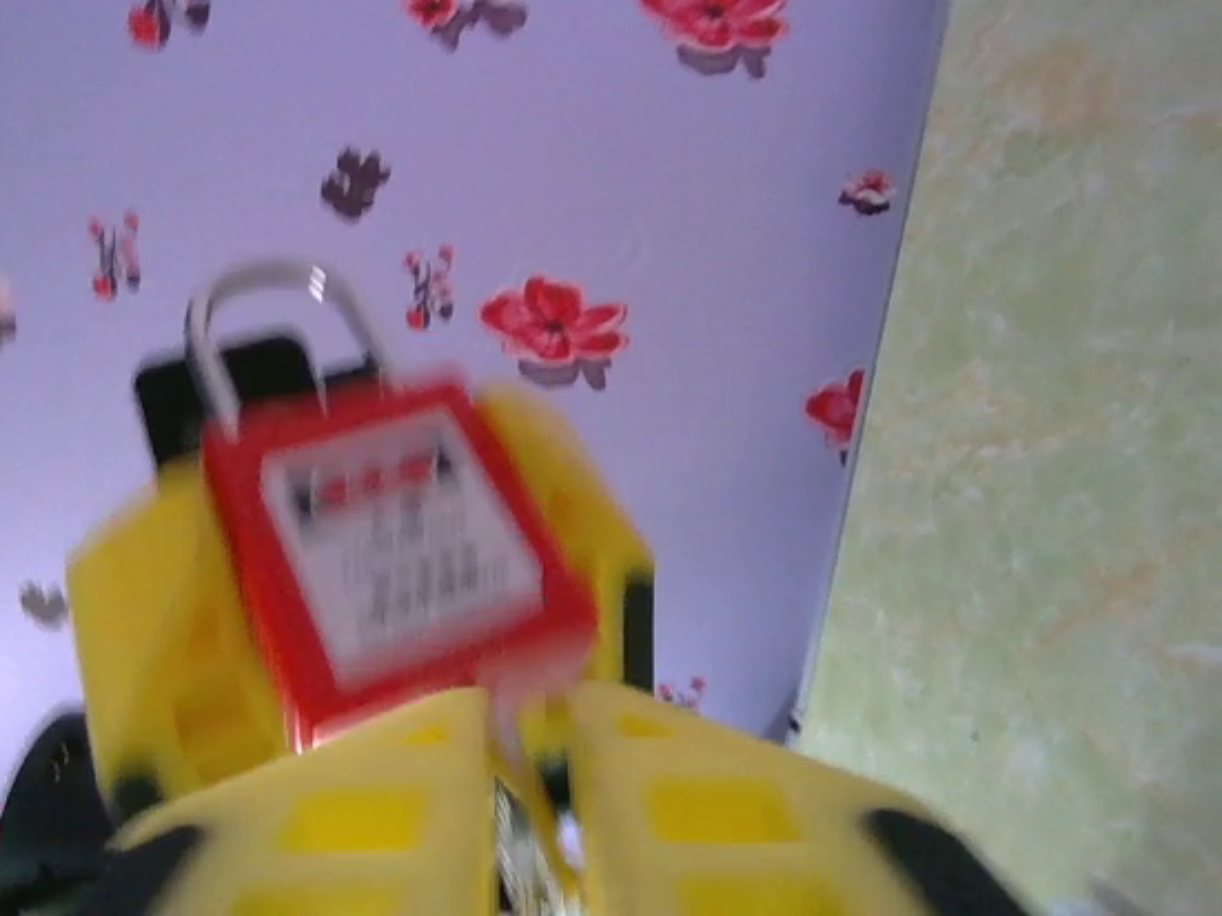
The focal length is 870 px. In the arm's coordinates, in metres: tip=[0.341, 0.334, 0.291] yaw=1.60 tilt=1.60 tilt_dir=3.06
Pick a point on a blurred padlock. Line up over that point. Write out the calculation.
Blurred padlock: at (391, 564)
Where the gripper would land: (534, 723)
Offset right in the image ≈ 0.005 m, after correcting for the viewing angle (in raw pixels, the point is left of the landing spot)
Offset up in the image ≈ 0.016 m
Image right, in the arm's axes = (cos(yaw), sin(yaw)) = (cos(1.60), sin(1.60)) = (-0.029, 1.000)
Image up, in the arm's axes = (-sin(yaw), cos(yaw)) = (-1.000, -0.029)
Move = offset right · image right + offset up · image up = 0.005 · (-0.029, 1.000) + 0.016 · (-1.000, -0.029) = (-0.016, 0.005) m
Goal = tip + move = (0.341, 0.334) + (-0.016, 0.005) = (0.325, 0.339) m
Length of the move = √((-0.016)² + 0.005²) = 0.017 m
Lined up before the move (within 0.02 m)? 0.017 < 0.02, so yes
